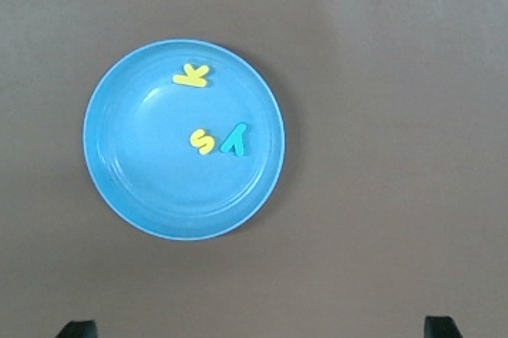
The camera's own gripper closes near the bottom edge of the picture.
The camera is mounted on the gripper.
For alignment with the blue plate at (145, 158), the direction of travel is left.
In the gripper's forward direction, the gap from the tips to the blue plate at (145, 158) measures 0.396 m.
